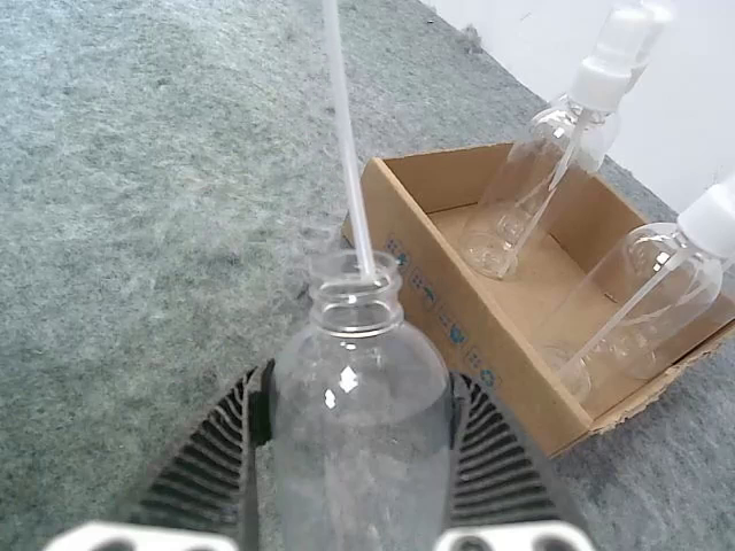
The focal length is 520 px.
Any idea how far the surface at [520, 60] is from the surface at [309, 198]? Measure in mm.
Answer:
392 millimeters
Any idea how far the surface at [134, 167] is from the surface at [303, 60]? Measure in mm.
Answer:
153 millimeters
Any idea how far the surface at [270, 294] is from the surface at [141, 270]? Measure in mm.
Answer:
53 millimeters
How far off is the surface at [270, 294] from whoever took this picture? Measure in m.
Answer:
0.228 meters
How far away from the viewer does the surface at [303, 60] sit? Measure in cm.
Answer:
35.0 centimeters
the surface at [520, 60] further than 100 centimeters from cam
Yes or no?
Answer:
No
